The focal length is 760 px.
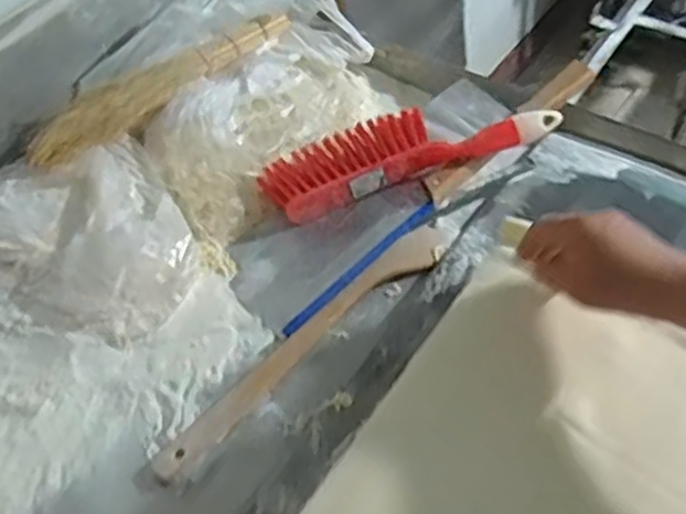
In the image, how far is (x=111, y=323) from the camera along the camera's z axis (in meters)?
0.70

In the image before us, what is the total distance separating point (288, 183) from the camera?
76.5 centimetres

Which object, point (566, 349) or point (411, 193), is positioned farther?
point (411, 193)

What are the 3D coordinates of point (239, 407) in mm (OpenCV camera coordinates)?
(-88, 130, 669)

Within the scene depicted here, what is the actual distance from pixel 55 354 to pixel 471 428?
1.242 feet

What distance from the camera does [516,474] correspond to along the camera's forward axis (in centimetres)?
50.2

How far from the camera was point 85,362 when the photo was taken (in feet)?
2.25

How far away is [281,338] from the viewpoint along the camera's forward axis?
0.71m

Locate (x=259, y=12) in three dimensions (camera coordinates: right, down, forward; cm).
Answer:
(-9.0, -26.7, 84.5)

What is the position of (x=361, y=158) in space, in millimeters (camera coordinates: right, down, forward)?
(19, -100, 774)

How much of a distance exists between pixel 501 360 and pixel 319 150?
0.33m

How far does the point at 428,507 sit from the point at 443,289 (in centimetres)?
25.7

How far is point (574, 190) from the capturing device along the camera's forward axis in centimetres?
78.5

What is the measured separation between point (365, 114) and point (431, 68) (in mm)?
101

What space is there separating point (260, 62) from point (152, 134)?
0.14m

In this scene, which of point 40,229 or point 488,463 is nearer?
point 488,463

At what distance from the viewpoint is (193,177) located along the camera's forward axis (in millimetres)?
777

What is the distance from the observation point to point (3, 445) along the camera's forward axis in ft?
2.08

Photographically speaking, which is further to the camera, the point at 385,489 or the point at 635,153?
the point at 635,153

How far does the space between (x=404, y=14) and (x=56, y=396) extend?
1.15m

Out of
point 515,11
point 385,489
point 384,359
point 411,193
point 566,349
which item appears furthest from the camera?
point 515,11

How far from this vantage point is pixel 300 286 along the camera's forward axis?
2.430 feet

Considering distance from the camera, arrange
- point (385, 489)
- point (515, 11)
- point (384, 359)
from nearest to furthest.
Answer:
point (385, 489) < point (384, 359) < point (515, 11)
